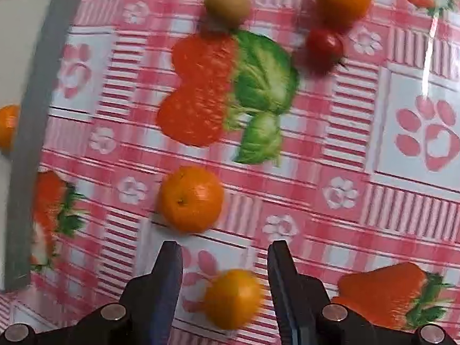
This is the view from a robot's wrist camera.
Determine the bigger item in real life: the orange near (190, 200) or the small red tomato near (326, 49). the orange
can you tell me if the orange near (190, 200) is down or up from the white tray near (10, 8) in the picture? down
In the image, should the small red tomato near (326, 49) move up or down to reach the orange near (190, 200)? down
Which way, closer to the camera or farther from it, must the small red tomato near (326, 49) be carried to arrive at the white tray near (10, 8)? farther
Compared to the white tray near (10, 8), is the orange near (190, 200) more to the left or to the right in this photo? right
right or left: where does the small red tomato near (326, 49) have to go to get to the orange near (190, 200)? left
